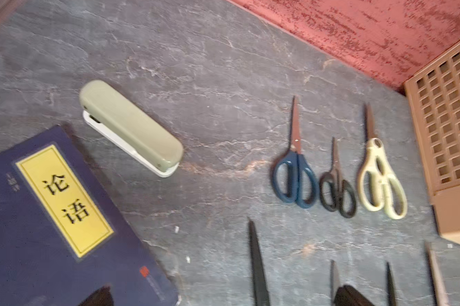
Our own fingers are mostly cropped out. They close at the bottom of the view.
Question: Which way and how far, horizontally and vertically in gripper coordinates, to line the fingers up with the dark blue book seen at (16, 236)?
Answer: The sideways and vertical offset from the gripper's axis to the dark blue book seen at (16, 236) is 15.7 cm left and 3.6 cm down.

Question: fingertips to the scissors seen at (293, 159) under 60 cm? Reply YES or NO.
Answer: YES

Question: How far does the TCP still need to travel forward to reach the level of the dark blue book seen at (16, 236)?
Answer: 7.3 cm more.

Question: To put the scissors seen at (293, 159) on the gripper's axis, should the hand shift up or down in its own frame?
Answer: For pointing at the scissors seen at (293, 159), the required vertical shift in the gripper's frame is down.

